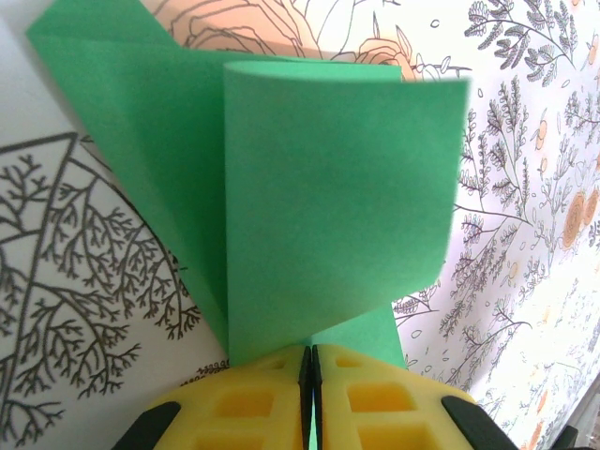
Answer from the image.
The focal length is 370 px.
From where the picture was taken, pixel x=288, y=217 is about 2.6 in away.
Pixel x=288, y=217 and pixel x=581, y=325 sit about 15.7 in from each other.
The estimated distance from pixel x=164, y=108 to pixel x=536, y=137 is 6.8 in.
The image puts pixel x=536, y=137 at a depth of 6.6 in.
